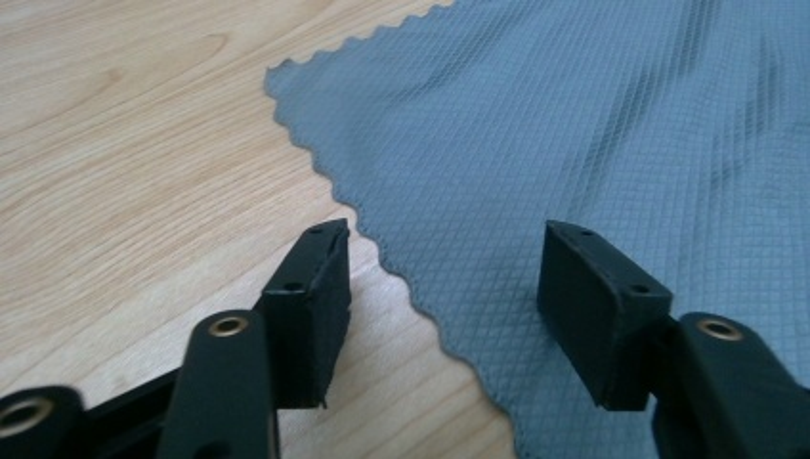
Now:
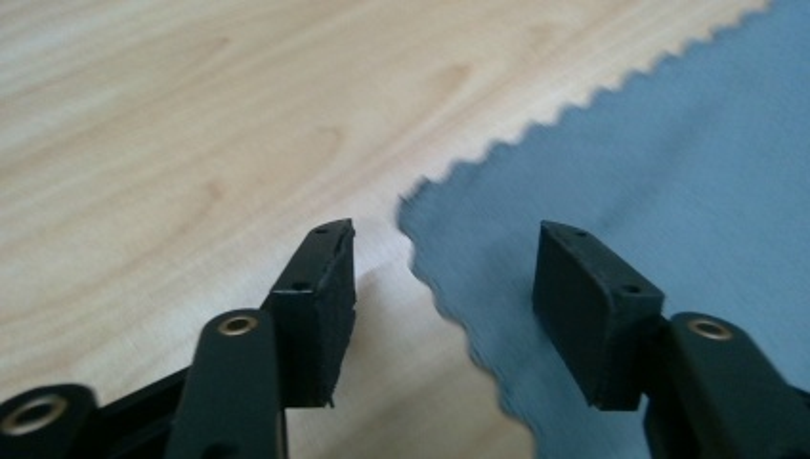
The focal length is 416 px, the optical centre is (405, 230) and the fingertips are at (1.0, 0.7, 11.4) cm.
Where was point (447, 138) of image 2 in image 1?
[317, 40]
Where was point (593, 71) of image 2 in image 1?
out of view
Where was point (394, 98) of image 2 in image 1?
[273, 14]
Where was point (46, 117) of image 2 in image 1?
out of view
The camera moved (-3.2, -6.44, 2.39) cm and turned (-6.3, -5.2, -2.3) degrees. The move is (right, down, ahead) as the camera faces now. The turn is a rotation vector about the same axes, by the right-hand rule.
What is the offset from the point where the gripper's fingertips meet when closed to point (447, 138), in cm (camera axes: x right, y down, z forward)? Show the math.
In image 1: (317, 40)
Lens distortion: small
Corrected for the turn = (317, 40) rotated by (6.3, 5.2, 2.3) degrees = (361, -18)
Disparity in y = -18 - 138 = -156 px
Pixels from centre = -18 - 230 = -248 px
Depth = (focal length * move down - pixels from centre * move ahead) / disparity = (416 * (-6.44) - (-248) * 2.39) / (-156) = (-2679.04 - (-592.72)) / (-156) = -2086.32 / (-156) = 13.4 cm
Right of the camera = (x - centre x) * depth / focal length = (447 - 405) * 13.4 / 416 = 1.4 cm
Down from the camera = (y - centre y) * depth / focal length = (138 - 230) * 13.4 / 416 = -3.0 cm
From the fingertips = (right, down, depth) - fingertips = (1.4, -3.0, 13.4) - (1.0, 0.7, 11.4) = (0.4, -3.7, 2.0) cm
Between the fingers? no
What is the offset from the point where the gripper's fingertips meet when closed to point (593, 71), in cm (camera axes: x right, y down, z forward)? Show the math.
In image 1: out of view, so can't triangulate
Estimated depth: about 14.1 cm
Right of the camera = (x - centre x) * depth / focal length = (593 - 405) * 14.1 / 416 = 6.4 cm
Down from the camera = (y - centre y) * depth / focal length = (71 - 230) * 14.1 / 416 = -5.4 cm
From the fingertips = (right, down, depth) - fingertips = (6.4, -5.4, 14.1) - (1.0, 0.7, 11.4) = (5.4, -6.1, 2.7) cm
Between the fingers? no
